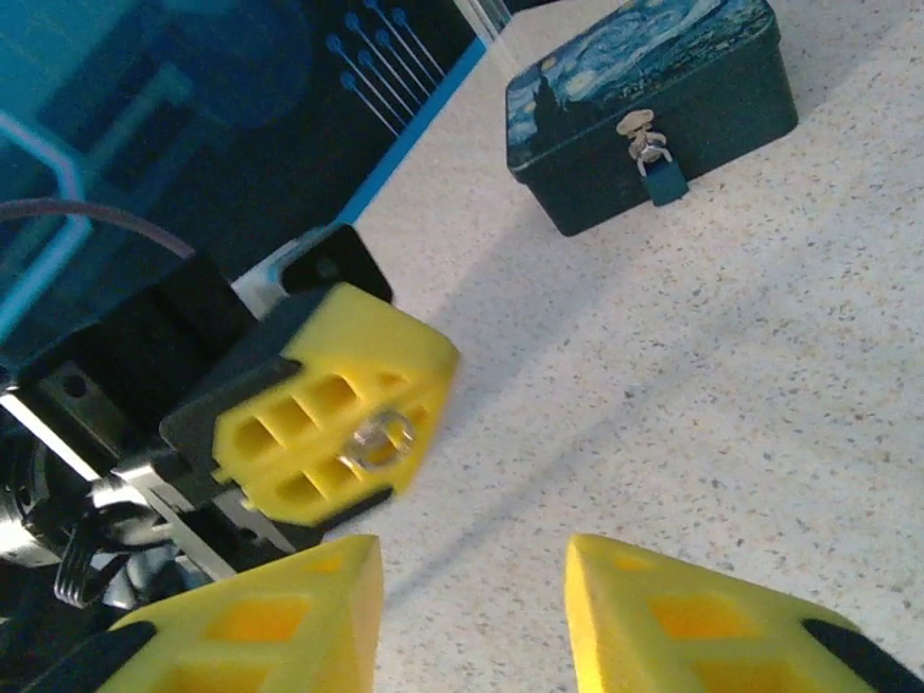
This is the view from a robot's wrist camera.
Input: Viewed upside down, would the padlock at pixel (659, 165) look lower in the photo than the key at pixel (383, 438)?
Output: yes
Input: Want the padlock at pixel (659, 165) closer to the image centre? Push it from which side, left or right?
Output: right
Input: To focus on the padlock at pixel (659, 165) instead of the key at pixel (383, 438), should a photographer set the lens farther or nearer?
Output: farther
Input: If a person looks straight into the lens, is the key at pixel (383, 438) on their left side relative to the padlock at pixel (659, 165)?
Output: no
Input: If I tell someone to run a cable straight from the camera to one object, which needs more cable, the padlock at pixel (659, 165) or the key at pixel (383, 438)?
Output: the padlock
